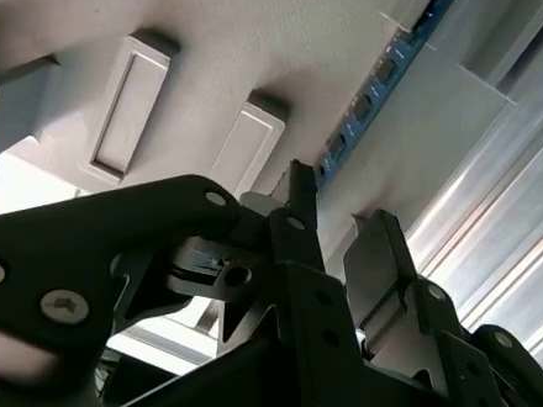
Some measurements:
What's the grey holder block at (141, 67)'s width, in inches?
About 0.7 inches, judging by the image.
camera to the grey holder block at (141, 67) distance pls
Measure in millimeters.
About 177 millimeters.
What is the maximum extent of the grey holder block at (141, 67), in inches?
About 2.4 inches, I think.
